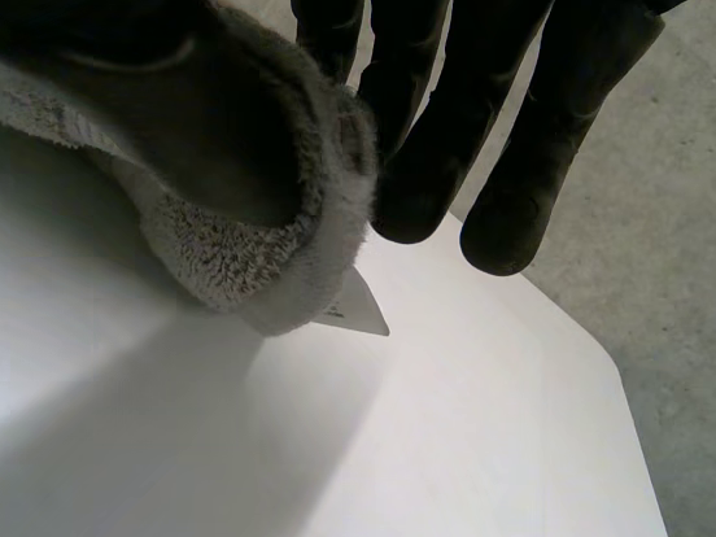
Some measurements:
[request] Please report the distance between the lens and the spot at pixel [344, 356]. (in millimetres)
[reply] The depth is 278 millimetres.
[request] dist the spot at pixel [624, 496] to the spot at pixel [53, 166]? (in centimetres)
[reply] Straight line: 43.6 centimetres.
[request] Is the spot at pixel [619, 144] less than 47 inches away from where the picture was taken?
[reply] yes
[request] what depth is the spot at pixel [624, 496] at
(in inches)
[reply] Around 15.4 inches.
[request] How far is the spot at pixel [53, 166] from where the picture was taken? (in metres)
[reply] Roughly 0.223 metres from the viewpoint.
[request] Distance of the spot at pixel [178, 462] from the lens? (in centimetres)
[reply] 17.5 centimetres.
